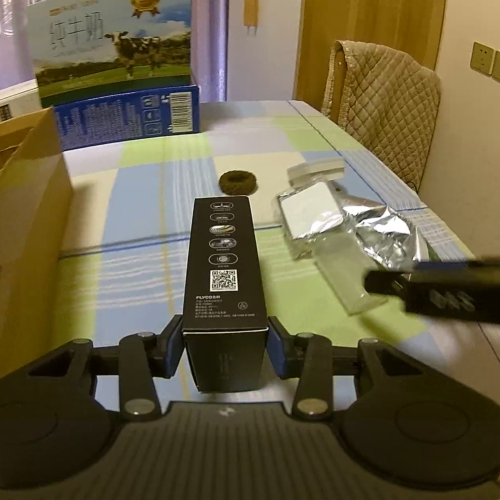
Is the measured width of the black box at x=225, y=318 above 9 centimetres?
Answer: no
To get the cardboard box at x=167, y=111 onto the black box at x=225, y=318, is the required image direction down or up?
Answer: down
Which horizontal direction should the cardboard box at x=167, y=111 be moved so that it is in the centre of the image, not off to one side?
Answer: right
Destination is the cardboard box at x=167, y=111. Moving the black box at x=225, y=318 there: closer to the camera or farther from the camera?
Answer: farther
